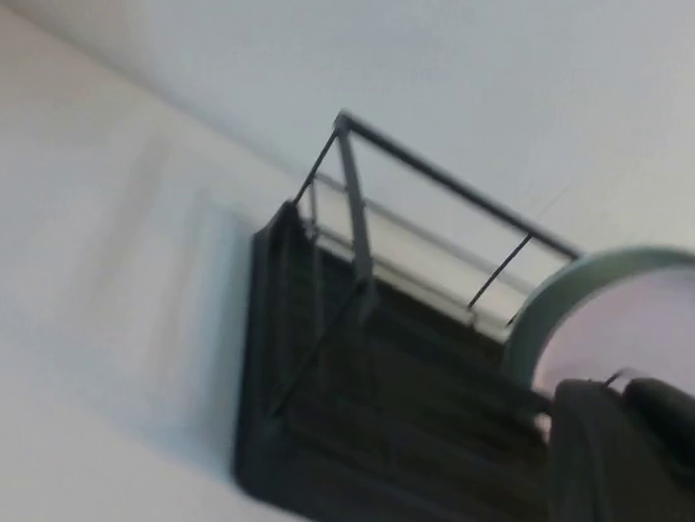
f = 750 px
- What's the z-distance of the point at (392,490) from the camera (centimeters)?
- 41.5 cm
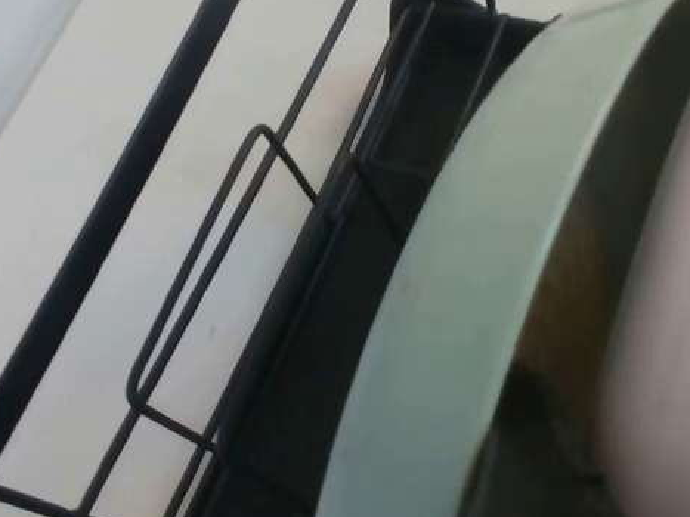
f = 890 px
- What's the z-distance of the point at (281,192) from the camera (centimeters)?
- 36.2 cm
